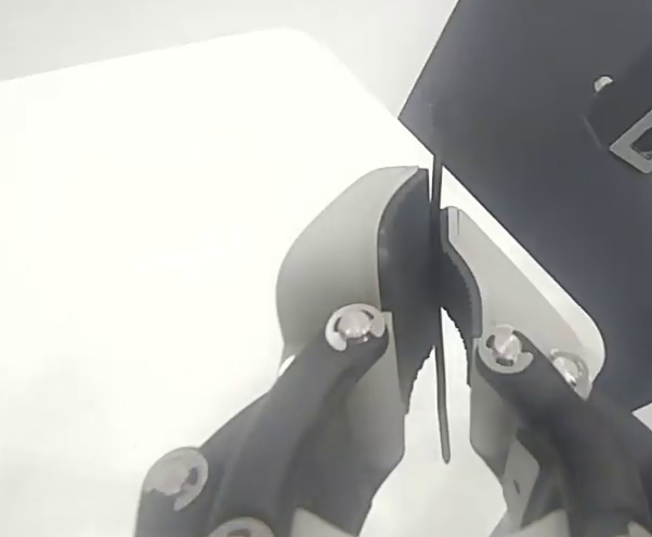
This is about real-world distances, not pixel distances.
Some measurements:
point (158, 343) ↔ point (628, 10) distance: 26.8 inches
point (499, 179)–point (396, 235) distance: 32.8 inches
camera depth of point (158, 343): 17.4 inches
